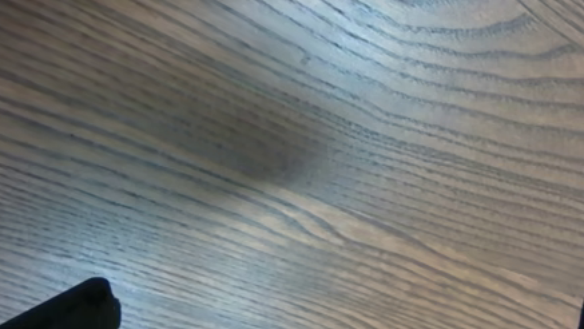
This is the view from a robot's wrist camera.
<question>Which is closer to the camera if you compare the surface at 540,233 and the surface at 364,130? Tell me briefly.</question>
<answer>The surface at 364,130, it seems.</answer>
<question>Which is closer to the camera if you compare the surface at 390,269 and the surface at 552,16? Tell me briefly.</question>
<answer>The surface at 552,16, it seems.</answer>
<question>how far away is the surface at 146,232 from the camera in this shot
Tell me briefly.</question>
<answer>Around 19.9 centimeters.</answer>
